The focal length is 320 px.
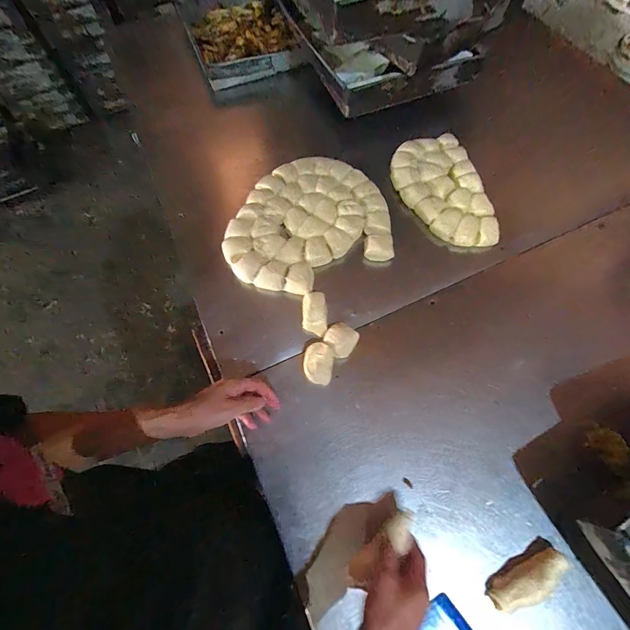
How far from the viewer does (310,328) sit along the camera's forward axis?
565 millimetres

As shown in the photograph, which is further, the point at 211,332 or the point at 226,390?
the point at 211,332

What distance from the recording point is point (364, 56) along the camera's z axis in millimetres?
766

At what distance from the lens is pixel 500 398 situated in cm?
51.6

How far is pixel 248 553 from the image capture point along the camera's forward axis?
51.0cm

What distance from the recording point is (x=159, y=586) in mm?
474

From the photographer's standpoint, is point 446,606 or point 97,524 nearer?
point 446,606

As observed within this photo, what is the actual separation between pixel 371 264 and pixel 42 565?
686 mm

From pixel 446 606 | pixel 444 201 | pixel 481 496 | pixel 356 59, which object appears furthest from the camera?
pixel 356 59

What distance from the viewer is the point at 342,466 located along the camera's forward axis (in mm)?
489

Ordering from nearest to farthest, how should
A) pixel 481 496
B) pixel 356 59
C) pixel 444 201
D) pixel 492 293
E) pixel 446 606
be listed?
1. pixel 446 606
2. pixel 481 496
3. pixel 492 293
4. pixel 444 201
5. pixel 356 59

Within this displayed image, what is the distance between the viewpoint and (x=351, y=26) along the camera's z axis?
59.1cm

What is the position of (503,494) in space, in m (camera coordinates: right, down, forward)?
(0.276, 0.263, 0.471)

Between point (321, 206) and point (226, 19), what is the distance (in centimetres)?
90.2

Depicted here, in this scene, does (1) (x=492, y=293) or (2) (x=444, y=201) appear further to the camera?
(2) (x=444, y=201)

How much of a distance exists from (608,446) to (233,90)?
3.900ft

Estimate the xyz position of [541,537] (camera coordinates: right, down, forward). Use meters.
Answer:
(0.314, 0.308, 0.444)

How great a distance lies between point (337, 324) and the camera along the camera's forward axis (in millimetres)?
565

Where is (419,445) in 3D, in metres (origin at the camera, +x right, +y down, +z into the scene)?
(0.162, 0.201, 0.495)

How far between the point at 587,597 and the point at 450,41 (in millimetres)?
947

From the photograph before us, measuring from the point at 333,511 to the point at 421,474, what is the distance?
0.141 meters

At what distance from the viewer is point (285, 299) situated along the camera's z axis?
2.003 ft

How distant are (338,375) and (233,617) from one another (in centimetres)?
37.6
